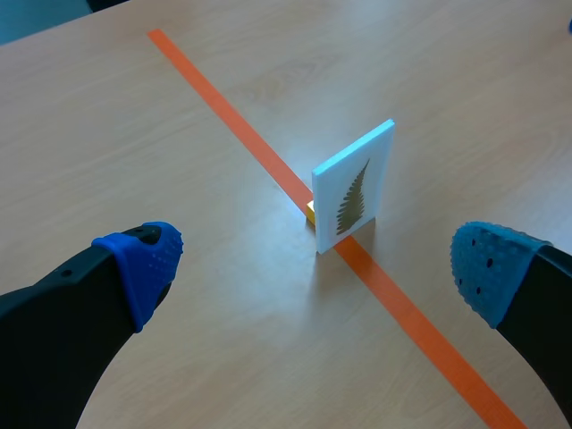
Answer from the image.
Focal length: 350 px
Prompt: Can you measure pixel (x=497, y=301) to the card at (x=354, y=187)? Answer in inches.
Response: Roughly 6 inches in a straight line.

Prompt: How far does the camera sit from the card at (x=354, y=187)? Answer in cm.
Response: 24 centimeters.

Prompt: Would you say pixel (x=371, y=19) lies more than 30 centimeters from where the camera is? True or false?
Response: True

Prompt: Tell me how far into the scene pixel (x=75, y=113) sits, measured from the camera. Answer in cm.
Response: It's roughly 37 centimeters from the lens.

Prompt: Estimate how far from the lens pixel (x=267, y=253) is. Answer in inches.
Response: Roughly 11 inches.

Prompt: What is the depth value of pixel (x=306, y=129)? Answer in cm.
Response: Roughly 35 centimeters.

